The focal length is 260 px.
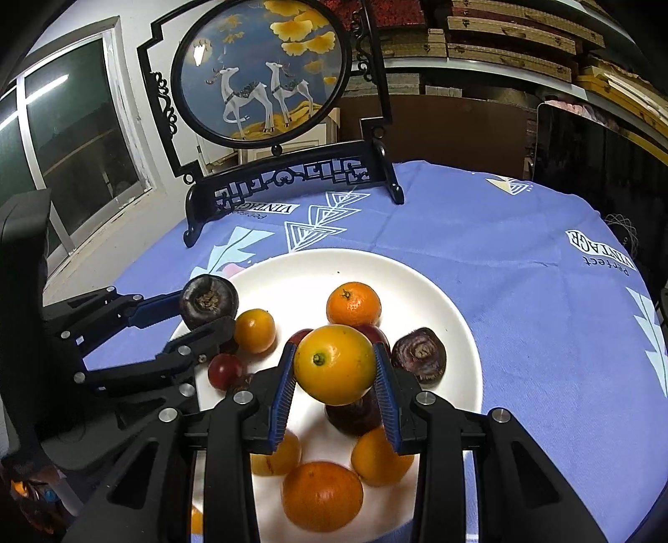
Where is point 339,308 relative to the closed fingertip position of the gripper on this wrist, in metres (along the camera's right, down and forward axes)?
(0.002, -0.018, 0.065)

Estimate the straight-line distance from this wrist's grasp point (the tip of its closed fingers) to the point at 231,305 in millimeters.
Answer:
81

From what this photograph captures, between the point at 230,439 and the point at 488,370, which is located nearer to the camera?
the point at 230,439

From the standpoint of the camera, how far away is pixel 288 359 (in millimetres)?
103

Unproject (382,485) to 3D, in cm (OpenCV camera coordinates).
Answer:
(2.6, 11.3, 11.1)

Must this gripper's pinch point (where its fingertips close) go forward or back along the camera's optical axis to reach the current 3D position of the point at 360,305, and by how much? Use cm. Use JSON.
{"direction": "forward", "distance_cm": 6.3}

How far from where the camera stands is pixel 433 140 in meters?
0.881

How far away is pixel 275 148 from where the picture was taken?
0.381 m

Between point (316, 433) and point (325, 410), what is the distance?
19 mm

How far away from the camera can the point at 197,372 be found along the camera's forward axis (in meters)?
0.201

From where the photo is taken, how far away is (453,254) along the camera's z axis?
279 millimetres

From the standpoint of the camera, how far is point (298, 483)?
103 mm

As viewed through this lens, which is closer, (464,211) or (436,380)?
(436,380)

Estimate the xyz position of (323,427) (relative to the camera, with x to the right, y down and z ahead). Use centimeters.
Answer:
(-0.8, 10.0, 16.1)

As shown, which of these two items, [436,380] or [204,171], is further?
[204,171]

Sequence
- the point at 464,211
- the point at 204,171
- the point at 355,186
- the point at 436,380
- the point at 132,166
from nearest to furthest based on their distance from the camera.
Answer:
the point at 436,380
the point at 464,211
the point at 355,186
the point at 132,166
the point at 204,171

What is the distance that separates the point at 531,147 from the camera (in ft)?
2.205

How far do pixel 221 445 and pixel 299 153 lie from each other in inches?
16.98

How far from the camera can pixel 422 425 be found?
6.6cm

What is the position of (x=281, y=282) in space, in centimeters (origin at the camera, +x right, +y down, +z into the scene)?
(-5.5, -0.2, 25.9)

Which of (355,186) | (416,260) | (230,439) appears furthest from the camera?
(355,186)

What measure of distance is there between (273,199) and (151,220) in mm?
1017

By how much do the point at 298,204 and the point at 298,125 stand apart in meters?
0.142

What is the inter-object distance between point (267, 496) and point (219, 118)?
49.3 centimetres

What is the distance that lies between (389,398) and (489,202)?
0.402 m

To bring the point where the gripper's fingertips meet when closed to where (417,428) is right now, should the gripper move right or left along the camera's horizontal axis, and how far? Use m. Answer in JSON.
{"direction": "right", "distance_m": 0.023}

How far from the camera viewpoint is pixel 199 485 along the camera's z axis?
117 mm
